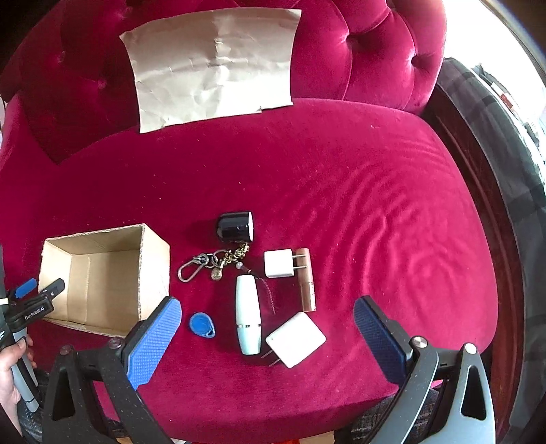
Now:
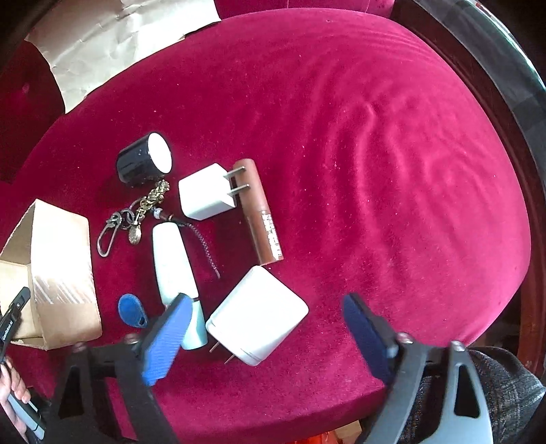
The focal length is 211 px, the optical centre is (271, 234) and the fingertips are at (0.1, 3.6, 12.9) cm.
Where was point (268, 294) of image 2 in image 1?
[306, 328]
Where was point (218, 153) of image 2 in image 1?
[286, 236]
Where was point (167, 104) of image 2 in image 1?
[249, 179]
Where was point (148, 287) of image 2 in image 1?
[222, 312]
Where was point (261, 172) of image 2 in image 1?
[311, 257]
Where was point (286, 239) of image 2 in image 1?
[319, 300]
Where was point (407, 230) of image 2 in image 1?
[388, 305]
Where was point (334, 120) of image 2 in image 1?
[359, 227]
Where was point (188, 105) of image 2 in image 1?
[266, 188]
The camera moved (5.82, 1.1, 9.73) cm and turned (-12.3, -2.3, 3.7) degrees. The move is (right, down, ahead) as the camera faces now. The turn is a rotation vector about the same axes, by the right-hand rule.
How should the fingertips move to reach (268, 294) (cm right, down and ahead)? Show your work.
In image 1: (306, 328)
Lens distortion: too large to triangulate
Estimated depth ≈ 12.3 cm
Right of the camera = (x − centre x) × depth / focal length = (268 − 271) × 12.3 / 211 = -0.2 cm
Down from the camera = (y − centre y) × depth / focal length = (294 − 234) × 12.3 / 211 = 3.5 cm
From the fingertips = (right, down, depth) − fingertips = (-0.2, 3.5, 12.3) − (0.1, 3.6, 12.9) = (-0.3, -0.1, -0.6) cm
Would the fingertips close on that exact spot? yes
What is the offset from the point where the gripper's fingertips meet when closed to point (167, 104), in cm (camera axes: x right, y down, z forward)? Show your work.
In image 1: (249, 179)
Lens distortion: too large to triangulate
Estimated depth ≈ 15.7 cm
Right of the camera ≈ -10.2 cm
Down from the camera ≈ -12.6 cm
From the fingertips = (right, down, depth) − fingertips = (-10.2, -12.6, 15.7) − (0.1, 3.6, 12.9) = (-10.3, -16.2, 2.8) cm
Would the fingertips close on that exact spot? no
